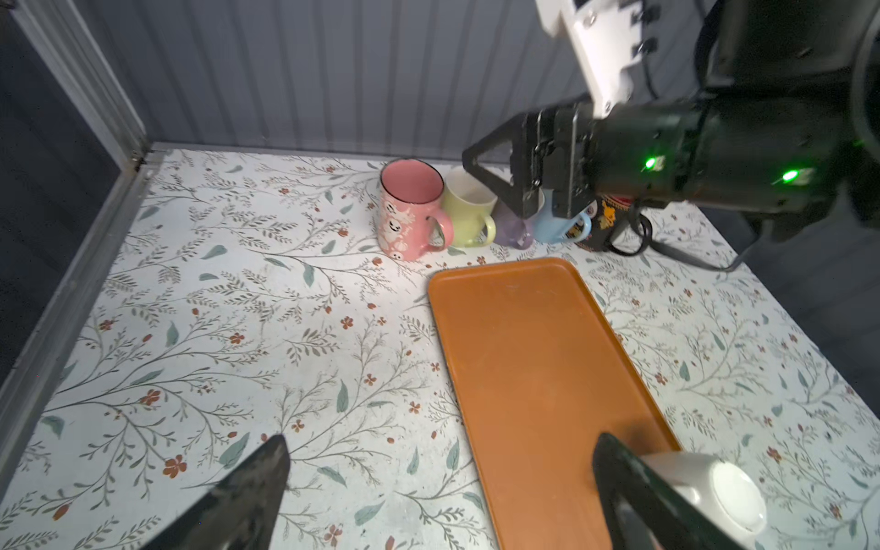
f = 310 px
Question: From the gripper's fingertips, what is the position of the handle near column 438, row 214, in meters? Axes: x right, y down, z forward.
Answer: (-0.002, -0.124, 0.306)

Question: What is the position of the mug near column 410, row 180 relative to the gripper's fingertip point, as x, y, z in meters with camera axes x right, y down, z forward?
Answer: (-0.042, -0.180, 0.354)

